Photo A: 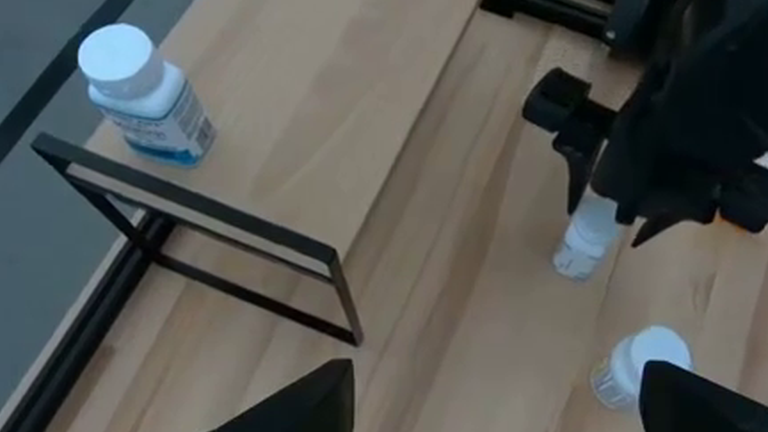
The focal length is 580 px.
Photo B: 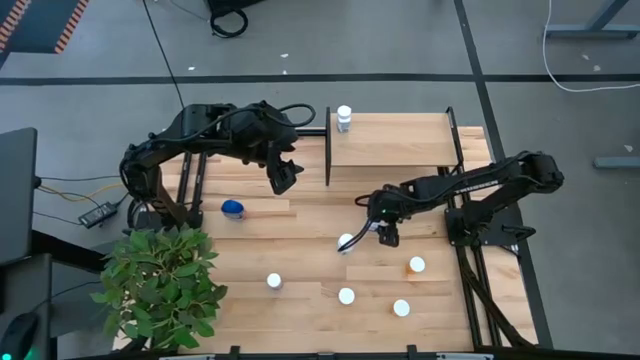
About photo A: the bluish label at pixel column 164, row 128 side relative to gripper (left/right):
Left
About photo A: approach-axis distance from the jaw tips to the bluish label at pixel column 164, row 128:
25.7 cm
